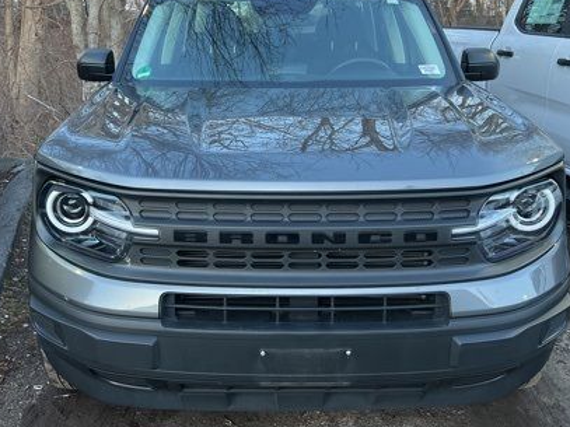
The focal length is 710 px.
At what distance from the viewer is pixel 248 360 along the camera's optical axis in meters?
2.22

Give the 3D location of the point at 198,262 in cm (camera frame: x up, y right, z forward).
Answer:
(-16, -28, 226)

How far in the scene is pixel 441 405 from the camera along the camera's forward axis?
2.44m

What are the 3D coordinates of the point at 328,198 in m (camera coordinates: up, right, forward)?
(0.05, 0.14, 2.22)

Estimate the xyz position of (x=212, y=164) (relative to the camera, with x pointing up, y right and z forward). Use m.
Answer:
(0.16, -0.24, 2.32)

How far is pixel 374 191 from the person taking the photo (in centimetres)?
223

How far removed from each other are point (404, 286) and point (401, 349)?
194 mm

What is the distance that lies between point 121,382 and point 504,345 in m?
1.27

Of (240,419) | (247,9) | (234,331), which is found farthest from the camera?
(247,9)

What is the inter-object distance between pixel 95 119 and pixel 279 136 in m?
0.81

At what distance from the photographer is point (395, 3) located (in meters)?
3.87

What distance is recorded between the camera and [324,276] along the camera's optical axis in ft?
7.33

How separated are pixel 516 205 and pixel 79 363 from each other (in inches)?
61.3

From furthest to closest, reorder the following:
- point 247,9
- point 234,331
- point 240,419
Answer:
1. point 247,9
2. point 240,419
3. point 234,331

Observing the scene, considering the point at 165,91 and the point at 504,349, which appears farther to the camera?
the point at 165,91

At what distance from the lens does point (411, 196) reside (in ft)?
7.38

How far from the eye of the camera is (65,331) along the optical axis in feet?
7.61

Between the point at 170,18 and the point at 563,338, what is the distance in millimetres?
2643

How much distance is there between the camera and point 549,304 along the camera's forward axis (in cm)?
239

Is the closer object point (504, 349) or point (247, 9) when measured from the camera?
point (504, 349)

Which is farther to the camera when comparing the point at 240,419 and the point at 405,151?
the point at 240,419

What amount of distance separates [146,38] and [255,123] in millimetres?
1284

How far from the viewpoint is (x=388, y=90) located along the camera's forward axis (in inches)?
128
